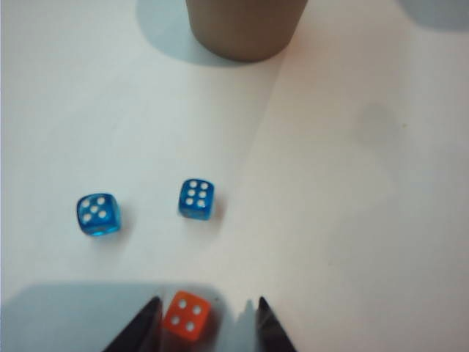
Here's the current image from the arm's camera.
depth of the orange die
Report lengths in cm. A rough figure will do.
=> 10
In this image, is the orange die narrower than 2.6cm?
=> Yes.
